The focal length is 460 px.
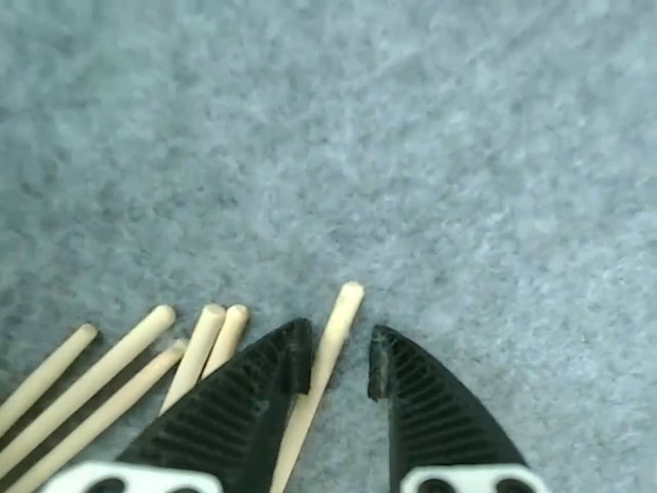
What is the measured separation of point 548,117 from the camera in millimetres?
94

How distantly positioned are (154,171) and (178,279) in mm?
27

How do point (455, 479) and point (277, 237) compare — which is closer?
point (455, 479)

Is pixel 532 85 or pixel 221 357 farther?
pixel 221 357

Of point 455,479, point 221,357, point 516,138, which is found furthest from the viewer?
point 221,357

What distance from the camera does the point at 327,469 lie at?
0.138 meters

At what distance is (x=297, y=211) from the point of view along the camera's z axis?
0.104m

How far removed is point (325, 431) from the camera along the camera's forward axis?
0.132m

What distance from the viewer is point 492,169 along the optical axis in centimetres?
9.9

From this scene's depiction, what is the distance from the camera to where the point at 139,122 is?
0.098 meters

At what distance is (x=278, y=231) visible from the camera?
10.6cm

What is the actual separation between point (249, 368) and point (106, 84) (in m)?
0.066

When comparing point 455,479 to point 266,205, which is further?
point 266,205

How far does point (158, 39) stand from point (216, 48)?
1.1 centimetres

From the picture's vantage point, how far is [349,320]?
0.114 meters

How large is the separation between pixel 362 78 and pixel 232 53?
0.026 m

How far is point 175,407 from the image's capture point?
90mm

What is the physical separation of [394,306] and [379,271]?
11 millimetres

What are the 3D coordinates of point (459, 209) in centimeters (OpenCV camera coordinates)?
(2.6, -0.8, 10.3)

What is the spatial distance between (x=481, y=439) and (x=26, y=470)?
0.445ft

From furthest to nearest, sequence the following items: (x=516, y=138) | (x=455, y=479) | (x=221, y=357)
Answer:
(x=221, y=357) → (x=516, y=138) → (x=455, y=479)

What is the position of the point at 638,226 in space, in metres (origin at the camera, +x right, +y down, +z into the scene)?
(0.066, -0.005, 0.104)

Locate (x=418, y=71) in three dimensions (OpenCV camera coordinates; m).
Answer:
(0.015, -0.034, 0.091)
